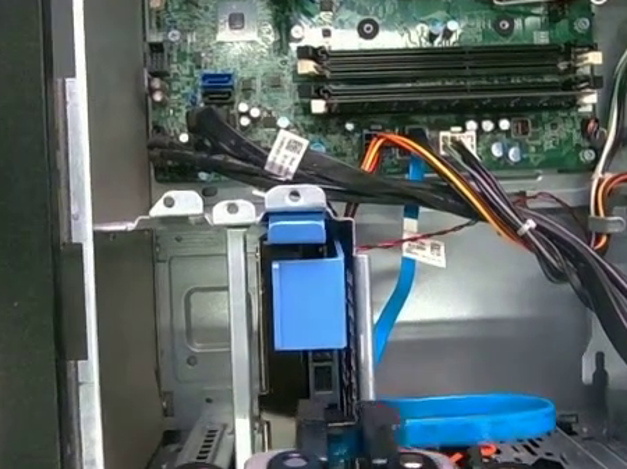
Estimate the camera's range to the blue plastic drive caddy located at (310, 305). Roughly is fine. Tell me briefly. Close to 16 cm.
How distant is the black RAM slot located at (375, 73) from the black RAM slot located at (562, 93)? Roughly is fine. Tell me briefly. Roughly 9 cm in a straight line.
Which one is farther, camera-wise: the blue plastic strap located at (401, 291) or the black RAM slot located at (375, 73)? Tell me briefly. Farther: the black RAM slot
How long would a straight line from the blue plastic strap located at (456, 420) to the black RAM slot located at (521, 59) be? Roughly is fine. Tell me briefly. That's roughly 21 cm.
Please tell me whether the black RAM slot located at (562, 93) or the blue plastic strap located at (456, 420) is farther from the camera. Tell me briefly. The black RAM slot lies farther out.
